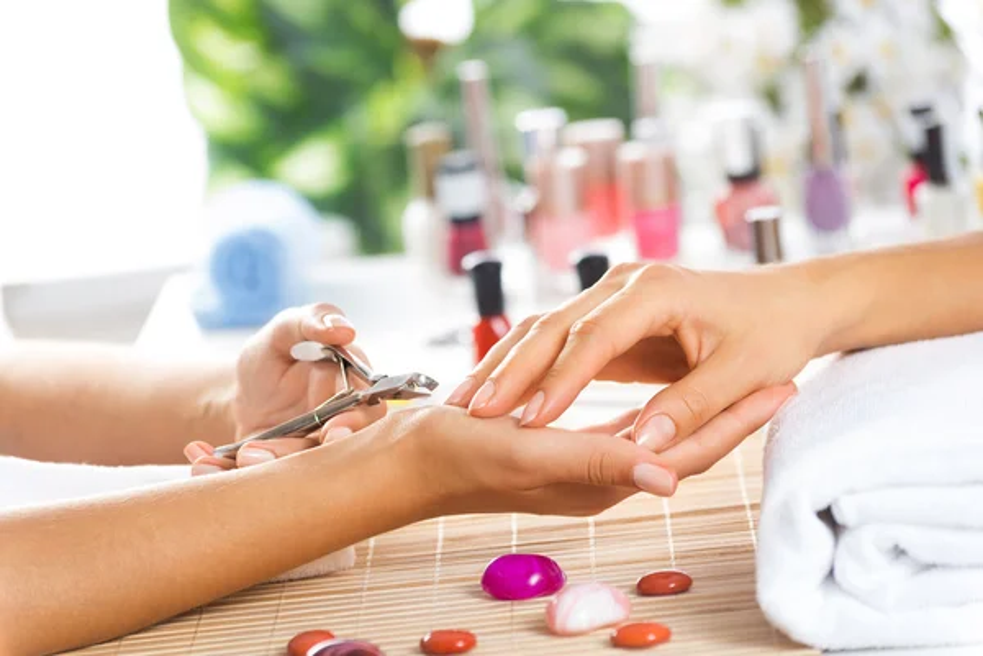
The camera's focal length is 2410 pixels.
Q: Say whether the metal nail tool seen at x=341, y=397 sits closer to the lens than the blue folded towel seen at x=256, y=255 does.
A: Yes
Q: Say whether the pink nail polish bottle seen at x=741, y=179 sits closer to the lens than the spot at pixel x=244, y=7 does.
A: Yes
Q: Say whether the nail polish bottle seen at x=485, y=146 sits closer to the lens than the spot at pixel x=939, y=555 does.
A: No
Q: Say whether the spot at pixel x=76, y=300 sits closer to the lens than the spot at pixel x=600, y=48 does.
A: Yes
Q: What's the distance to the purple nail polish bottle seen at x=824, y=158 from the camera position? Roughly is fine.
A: I'd estimate 1.5 meters.
